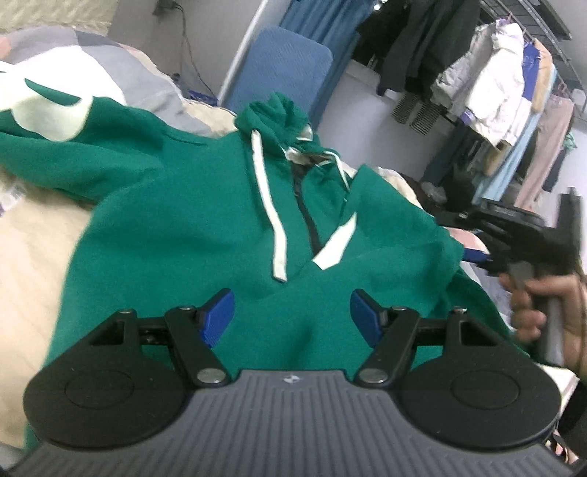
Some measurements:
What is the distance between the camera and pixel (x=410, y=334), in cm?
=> Looks like 8.0 cm.
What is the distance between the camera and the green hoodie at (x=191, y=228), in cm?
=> 23.4 cm from the camera.
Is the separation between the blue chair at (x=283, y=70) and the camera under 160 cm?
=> yes
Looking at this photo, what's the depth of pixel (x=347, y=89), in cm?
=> 217.5 cm or so.
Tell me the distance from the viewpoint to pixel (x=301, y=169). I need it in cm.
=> It's roughly 51.9 cm from the lens.
